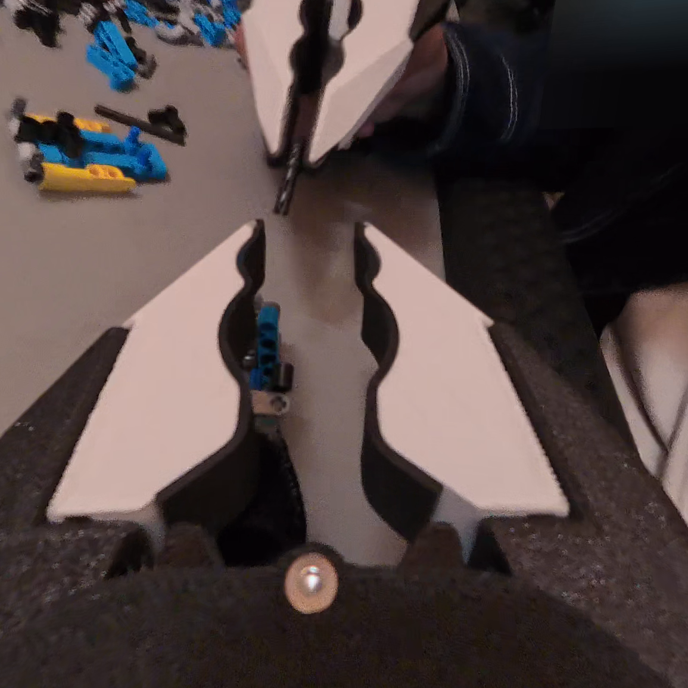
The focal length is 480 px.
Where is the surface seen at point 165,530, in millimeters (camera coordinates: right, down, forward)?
(-24, 24, 67)

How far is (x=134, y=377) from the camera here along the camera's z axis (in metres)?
0.082

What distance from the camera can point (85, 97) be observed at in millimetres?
234

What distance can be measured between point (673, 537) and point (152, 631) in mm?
62

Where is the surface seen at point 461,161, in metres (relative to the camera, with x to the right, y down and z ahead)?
(0.089, -0.142, 0.355)

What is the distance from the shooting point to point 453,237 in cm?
31.3

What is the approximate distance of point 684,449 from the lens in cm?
31.1

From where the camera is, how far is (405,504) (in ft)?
0.253

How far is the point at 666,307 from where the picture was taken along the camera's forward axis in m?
0.349

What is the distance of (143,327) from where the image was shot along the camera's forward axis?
0.301 feet

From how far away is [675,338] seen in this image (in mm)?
341

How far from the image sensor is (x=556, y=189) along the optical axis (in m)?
0.401

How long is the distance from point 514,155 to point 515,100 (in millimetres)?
42

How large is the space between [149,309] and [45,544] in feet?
0.153

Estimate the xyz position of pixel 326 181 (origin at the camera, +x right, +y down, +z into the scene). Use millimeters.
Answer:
(-11, -107, 297)
